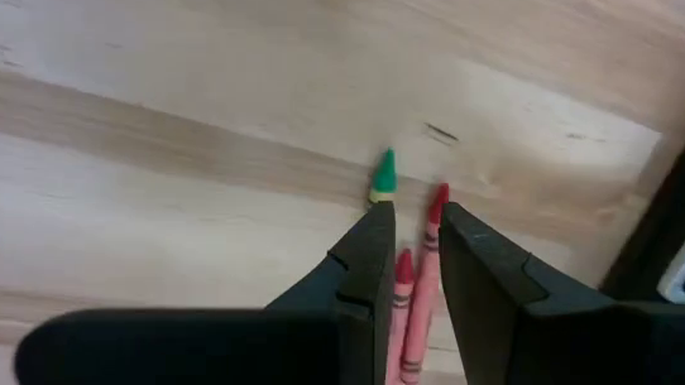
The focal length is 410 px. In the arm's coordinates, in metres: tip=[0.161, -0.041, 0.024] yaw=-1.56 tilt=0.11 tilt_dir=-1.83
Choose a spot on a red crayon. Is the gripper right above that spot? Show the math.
Red crayon: pixel (426, 292)
Going straight down, the gripper lands at: (403, 168)
Gap right in the picture ≈ 0.009 m
Gap up in the picture ≈ -0.051 m
Picture right, in the arm's axes = (cos(yaw), sin(yaw)) = (cos(-1.56), sin(-1.56)) = (0.011, -1.000)
Picture up, in the arm's axes = (-sin(yaw), cos(yaw)) = (1.000, 0.011)
Move = gap right × picture right + gap up × picture up = 0.009 × (0.011, -1.000) + (-0.051) × (1.000, 0.011) = (-0.051, -0.010) m
Target = tip + move = (0.161, -0.041) + (-0.051, -0.010) = (0.110, -0.051) m
Length of the move = √((-0.051)² + (-0.010)²) = 0.052 m
Lined up (within 0.02 m)? 0.052 ≥ 0.02, so no
